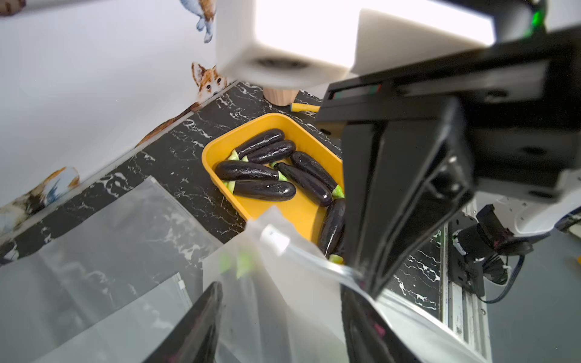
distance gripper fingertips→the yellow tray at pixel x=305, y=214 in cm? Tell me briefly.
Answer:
Estimated at 35 cm.
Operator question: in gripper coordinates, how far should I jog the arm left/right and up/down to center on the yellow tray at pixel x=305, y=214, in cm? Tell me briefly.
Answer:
You'd move 5 cm right and 18 cm down.
